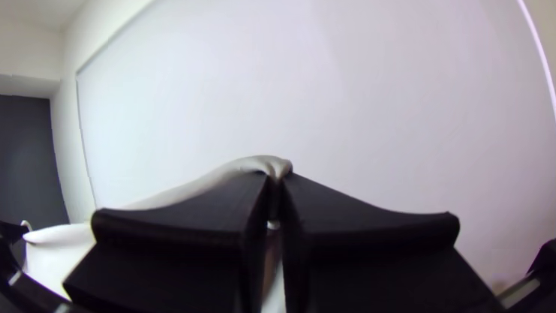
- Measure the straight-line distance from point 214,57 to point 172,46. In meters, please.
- Straight line: 0.191m.
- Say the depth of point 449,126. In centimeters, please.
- I'd estimate 51.6cm.
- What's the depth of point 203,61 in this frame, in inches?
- Estimated at 28.5in.
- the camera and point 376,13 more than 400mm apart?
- yes
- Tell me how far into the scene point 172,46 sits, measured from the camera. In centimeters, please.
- 76.4cm, roughly.
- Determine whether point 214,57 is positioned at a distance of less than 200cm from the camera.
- yes
